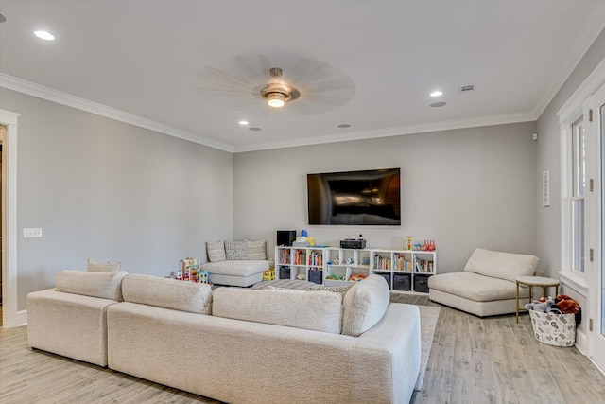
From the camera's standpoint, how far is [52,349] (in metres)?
3.08

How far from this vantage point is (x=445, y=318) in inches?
169

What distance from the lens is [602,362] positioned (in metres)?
2.79

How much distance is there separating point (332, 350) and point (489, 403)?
4.38ft

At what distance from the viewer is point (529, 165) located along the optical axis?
5.12 metres

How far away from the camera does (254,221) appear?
7.21m

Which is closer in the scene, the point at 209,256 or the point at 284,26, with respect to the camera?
the point at 284,26

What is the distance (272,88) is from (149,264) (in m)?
3.52

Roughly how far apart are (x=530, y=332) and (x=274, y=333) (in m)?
3.22

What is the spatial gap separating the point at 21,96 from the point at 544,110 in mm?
6478

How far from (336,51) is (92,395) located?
11.1ft

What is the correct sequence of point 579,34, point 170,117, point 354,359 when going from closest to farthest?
point 354,359 → point 579,34 → point 170,117

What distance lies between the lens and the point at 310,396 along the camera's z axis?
77.6 inches

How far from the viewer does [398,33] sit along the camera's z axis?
9.19 ft

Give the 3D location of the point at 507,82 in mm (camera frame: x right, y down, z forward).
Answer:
(2324, -1353, 3854)

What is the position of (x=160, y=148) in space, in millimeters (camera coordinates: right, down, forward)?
(-2360, -894, 5629)

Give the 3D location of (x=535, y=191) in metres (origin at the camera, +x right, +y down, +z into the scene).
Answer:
(3.49, -0.16, 5.08)

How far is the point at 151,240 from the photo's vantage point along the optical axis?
17.8 ft

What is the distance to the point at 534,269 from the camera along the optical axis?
442cm

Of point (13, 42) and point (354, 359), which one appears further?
point (13, 42)

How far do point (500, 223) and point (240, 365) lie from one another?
4.72 metres

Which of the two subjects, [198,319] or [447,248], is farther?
[447,248]

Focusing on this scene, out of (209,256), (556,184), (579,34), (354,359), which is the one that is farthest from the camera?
(209,256)
